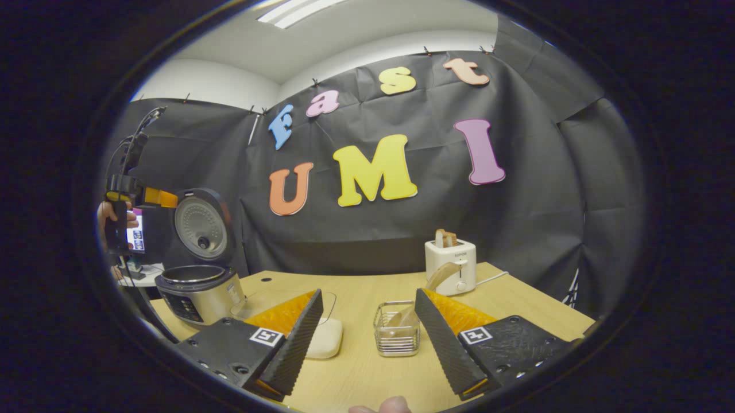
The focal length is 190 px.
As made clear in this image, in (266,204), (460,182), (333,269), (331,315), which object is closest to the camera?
(331,315)

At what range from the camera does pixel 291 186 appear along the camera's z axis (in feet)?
3.21

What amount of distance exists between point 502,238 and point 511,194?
0.675ft

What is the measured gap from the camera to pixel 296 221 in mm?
946

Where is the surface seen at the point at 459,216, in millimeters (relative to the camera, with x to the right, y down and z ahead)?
(359, -31, 666)

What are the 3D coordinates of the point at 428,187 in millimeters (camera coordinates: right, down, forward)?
(244, -161, 694)

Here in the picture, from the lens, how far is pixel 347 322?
41.4 cm

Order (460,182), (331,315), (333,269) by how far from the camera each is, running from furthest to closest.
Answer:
(333,269), (460,182), (331,315)

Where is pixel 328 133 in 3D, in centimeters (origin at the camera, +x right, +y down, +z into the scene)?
(-19.6, -53.9, 88.5)

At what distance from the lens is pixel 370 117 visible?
78.4 centimetres

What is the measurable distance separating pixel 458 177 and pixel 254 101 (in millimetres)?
2022

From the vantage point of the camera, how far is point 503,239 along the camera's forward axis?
0.60 meters

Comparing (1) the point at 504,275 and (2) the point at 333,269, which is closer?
(1) the point at 504,275

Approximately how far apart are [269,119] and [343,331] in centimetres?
158.7

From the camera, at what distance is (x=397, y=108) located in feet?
2.40

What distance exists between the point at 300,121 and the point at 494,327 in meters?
1.31

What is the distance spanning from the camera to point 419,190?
70.9 cm

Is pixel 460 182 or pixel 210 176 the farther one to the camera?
pixel 210 176

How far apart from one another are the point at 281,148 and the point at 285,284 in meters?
0.93

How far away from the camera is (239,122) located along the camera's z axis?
1.07 metres

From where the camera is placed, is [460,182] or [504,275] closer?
[504,275]

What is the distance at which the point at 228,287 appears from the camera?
302mm

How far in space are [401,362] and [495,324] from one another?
0.27m
